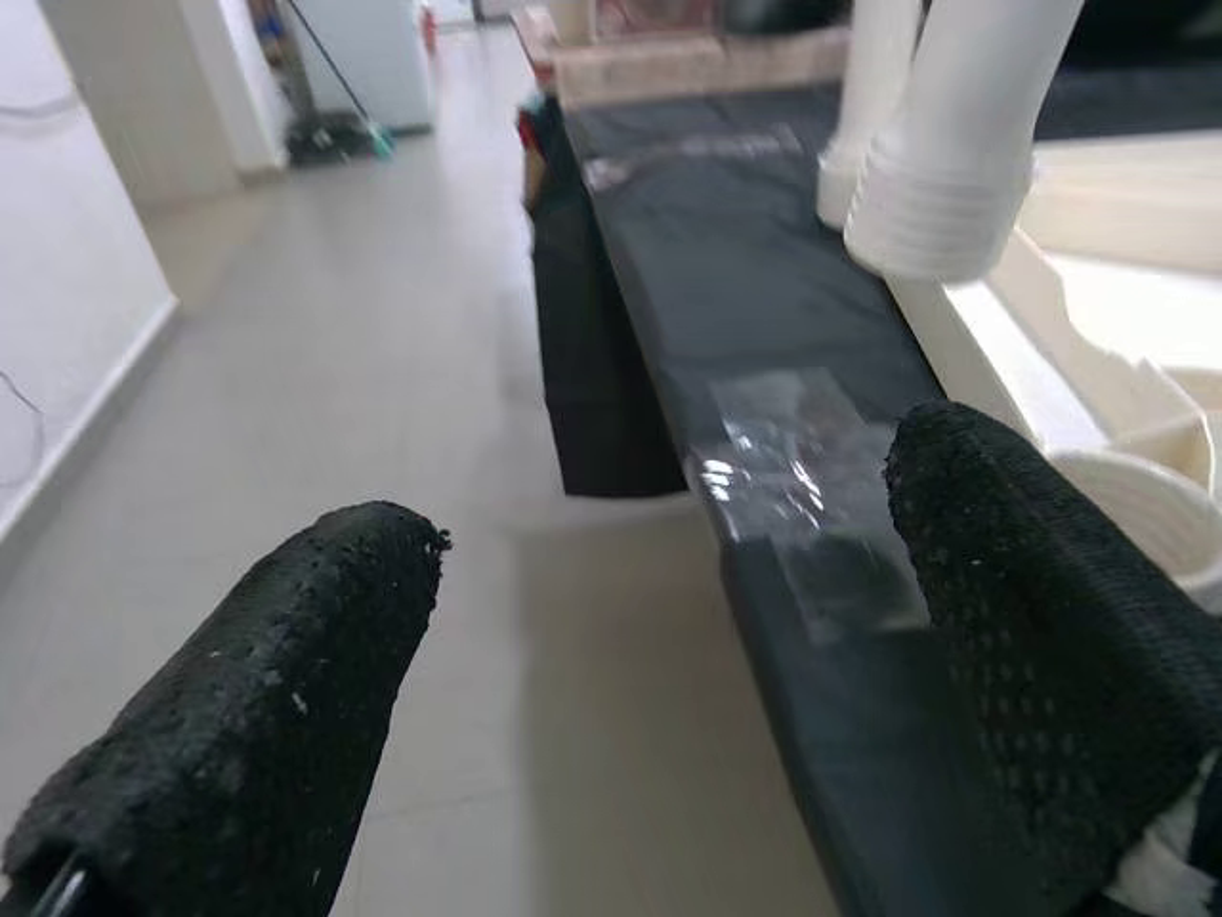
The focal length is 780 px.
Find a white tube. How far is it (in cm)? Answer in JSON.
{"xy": [948, 167], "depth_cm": 23.5}
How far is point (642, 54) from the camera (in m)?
1.15
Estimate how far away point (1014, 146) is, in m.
0.23
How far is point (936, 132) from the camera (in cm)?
23.4
